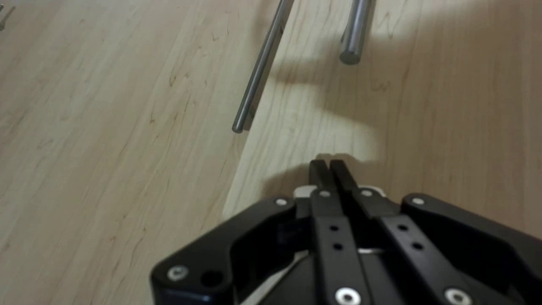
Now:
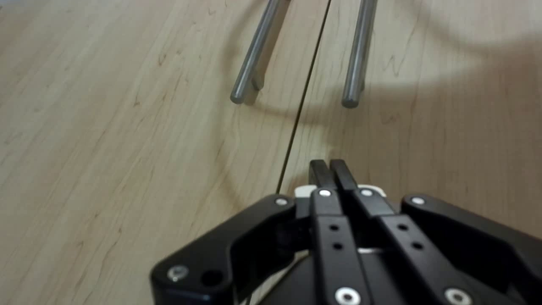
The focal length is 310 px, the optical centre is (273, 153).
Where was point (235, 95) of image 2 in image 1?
[236, 128]
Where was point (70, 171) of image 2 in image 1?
[99, 177]
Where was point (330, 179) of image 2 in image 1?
on the gripper
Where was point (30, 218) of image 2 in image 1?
[68, 215]
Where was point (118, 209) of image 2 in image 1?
[142, 212]
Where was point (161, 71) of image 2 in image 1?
[172, 92]
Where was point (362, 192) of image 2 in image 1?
on the gripper
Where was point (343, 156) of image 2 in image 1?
hidden
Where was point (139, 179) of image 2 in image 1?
[157, 188]
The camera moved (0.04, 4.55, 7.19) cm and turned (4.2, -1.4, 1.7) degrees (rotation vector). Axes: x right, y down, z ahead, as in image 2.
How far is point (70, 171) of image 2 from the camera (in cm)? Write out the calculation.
Match in image 1: (99, 177)
Lens distortion: small
Corrected for the turn = (99, 177) rotated by (-4.2, 1.4, -1.7) degrees = (108, 205)
Shift in x = 108 - 70 = 38 px
Pixels from centre = 108 - 273 = -165 px
Depth = (focal length * move right - pixels from centre * move ahead) / shift = (310 * 0.04 - (-165) * 7.19) / 38 = (12.4 - (-1186.35)) / 38 = 1198.75 / 38 = 31.5 cm
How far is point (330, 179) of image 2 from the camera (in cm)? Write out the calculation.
Match in image 1: it moves with the camera, so can't triangulate
Depth: about 14.9 cm
